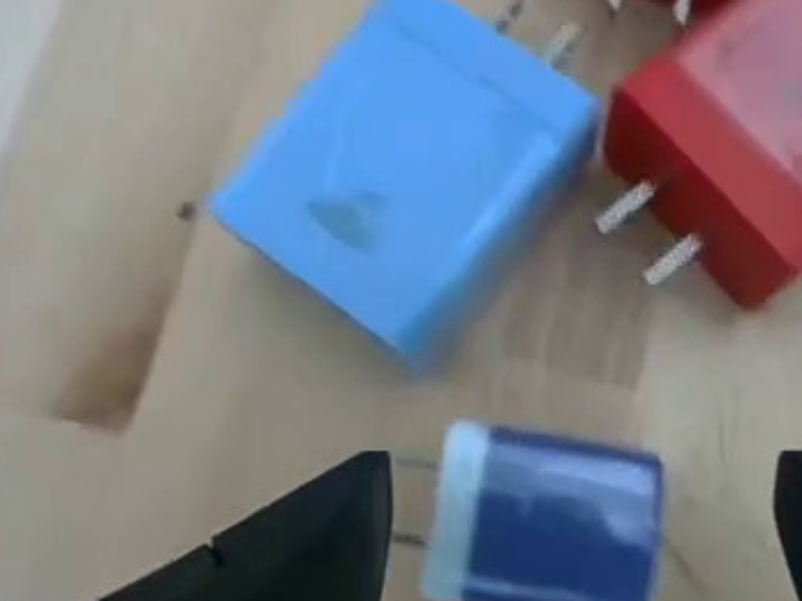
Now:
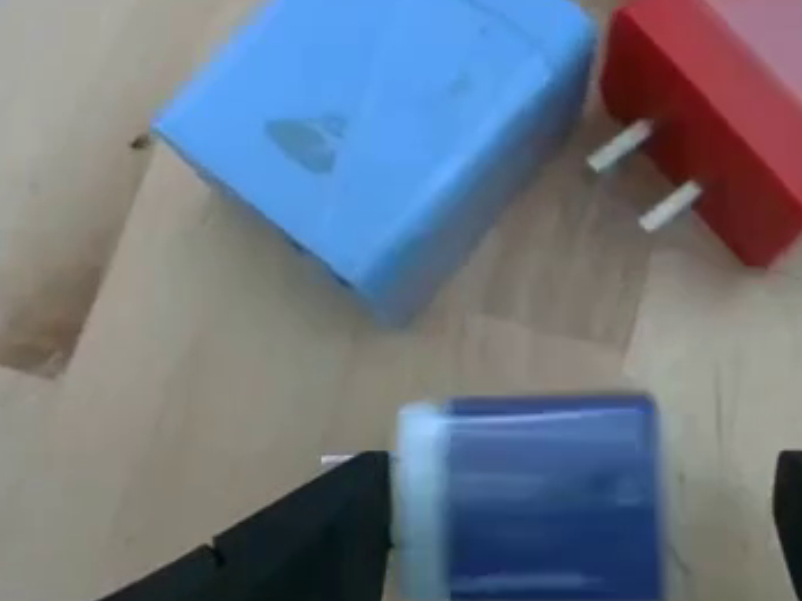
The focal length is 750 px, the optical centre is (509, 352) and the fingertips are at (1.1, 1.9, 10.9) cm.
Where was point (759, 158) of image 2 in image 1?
[749, 221]
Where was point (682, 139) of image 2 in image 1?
[680, 200]
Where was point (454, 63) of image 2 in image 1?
[470, 144]
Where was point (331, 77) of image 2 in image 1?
[365, 161]
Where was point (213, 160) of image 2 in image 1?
[260, 237]
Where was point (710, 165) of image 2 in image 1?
[706, 224]
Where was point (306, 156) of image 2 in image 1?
[344, 232]
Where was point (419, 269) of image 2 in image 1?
[447, 327]
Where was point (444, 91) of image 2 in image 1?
[463, 171]
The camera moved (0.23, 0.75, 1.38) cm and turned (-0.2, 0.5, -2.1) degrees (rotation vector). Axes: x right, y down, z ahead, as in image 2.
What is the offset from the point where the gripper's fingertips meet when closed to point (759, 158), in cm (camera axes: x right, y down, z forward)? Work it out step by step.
Match in image 1: (749, 221)
Lens distortion: small
Corrected for the turn = (749, 221) rotated by (0.2, -0.5, 2.1) degrees = (747, 227)
Shift in y = 227 - 158 = 69 px
Pixels from centre = 227 - 352 = -125 px
Depth = (focal length * move down - pixels from centre * move ahead) / shift = (750 * 0.75 - (-125) * 1.38) / 69 = (562.5 - (-172.5)) / 69 = 735 / 69 = 10.7 cm
Right of the camera = (x - centre x) * depth / focal length = (759 - 509) * 10.7 / 750 = 3.6 cm
Down from the camera = (y - centre y) * depth / focal length = (158 - 352) * 10.7 / 750 = -2.8 cm
Offset = (right, down, depth) - fingertips = (3.6, -2.8, 10.7) - (1.1, 1.9, 10.9) = (2.5, -4.7, -0.2) cm
Is that point where the fingertips would close? no
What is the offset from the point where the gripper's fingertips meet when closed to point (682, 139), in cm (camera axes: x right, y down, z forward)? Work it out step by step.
Match in image 1: (680, 200)
Lens distortion: small
Corrected for the turn = (680, 200) rotated by (0.2, -0.5, 2.1) degrees = (679, 204)
Shift in y = 204 - 139 = 65 px
Pixels from centre = 204 - 352 = -148 px
Depth = (focal length * move down - pixels from centre * move ahead) / shift = (750 * 0.75 - (-148) * 1.38) / 65 = (562.5 - (-204.24)) / 65 = 766.74 / 65 = 11.8 cm
Right of the camera = (x - centre x) * depth / focal length = (682 - 509) * 11.8 / 750 = 2.7 cm
Down from the camera = (y - centre y) * depth / focal length = (139 - 352) * 11.8 / 750 = -3.4 cm
Offset = (right, down, depth) - fingertips = (2.7, -3.4, 11.8) - (1.1, 1.9, 10.9) = (1.6, -5.3, 0.9) cm
Is that point where the fingertips would close? no
